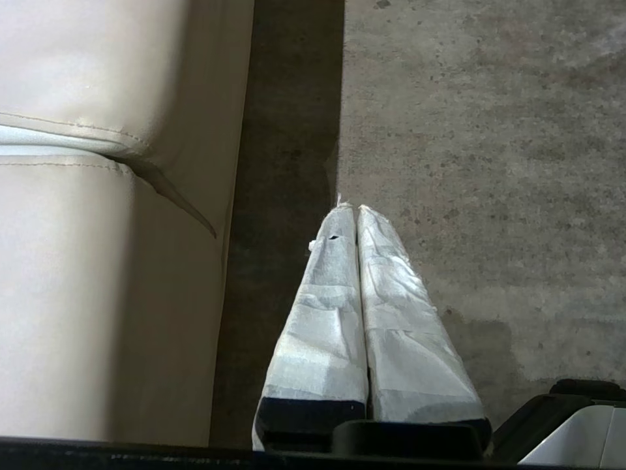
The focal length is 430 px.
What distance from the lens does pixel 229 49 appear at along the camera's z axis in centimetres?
43.7

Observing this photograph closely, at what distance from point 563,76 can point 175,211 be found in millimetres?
710

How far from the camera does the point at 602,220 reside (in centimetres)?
66.6

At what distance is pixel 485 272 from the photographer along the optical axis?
0.653 m

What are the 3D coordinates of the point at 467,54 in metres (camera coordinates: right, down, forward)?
(0.269, -0.315, 0.744)

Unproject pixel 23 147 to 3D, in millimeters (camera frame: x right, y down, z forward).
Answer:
(-174, -52, 255)

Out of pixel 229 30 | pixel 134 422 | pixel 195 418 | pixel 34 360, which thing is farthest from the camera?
pixel 229 30

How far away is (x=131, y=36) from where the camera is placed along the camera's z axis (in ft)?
0.896

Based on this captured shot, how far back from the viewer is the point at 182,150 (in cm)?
31.7

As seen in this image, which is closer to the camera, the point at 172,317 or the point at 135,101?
the point at 135,101

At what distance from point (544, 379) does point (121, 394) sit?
0.596 meters

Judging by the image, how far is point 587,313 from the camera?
0.633 meters

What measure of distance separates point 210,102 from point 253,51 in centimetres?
44.7

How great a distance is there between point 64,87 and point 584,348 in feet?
2.332

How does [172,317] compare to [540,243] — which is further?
[540,243]

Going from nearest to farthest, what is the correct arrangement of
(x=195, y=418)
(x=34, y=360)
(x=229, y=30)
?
(x=34, y=360) → (x=195, y=418) → (x=229, y=30)

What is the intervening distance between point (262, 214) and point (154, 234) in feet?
1.309

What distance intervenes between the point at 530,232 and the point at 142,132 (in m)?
0.603

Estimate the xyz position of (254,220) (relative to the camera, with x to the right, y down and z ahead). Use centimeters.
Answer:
(-9.4, -2.3, 68.5)

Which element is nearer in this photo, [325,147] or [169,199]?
[169,199]

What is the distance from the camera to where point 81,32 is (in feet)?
0.887

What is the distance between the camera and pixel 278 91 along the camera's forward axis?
73.9cm

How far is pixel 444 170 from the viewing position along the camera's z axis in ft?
2.280
